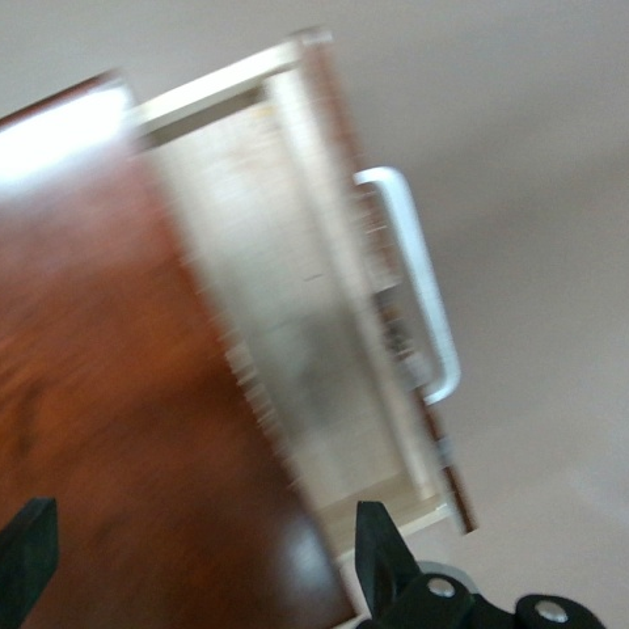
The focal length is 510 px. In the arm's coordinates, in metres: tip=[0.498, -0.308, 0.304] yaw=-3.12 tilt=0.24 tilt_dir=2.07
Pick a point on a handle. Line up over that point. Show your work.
Handle: at (402, 219)
Where the gripper would land: (196, 379)
Offset right in the picture ≈ 0.200 m
Offset up in the picture ≈ 0.055 m
Picture right, in the arm's axes = (cos(yaw), sin(yaw)) = (cos(-3.12), sin(-3.12)) = (-1.000, -0.022)
Picture up, in the arm's axes = (-sin(yaw), cos(yaw)) = (0.022, -1.000)
Move = offset right × picture right + offset up × picture up = 0.200 × (-1.000, -0.022) + 0.055 × (0.022, -1.000) = (-0.199, -0.059) m
Goal = tip + move = (0.498, -0.308) + (-0.199, -0.059) = (0.299, -0.367) m
Distance to move = √((-0.199)² + (-0.059)²) = 0.208 m
Lined up before the move (within 0.02 m)? 0.208 ≥ 0.02, so no
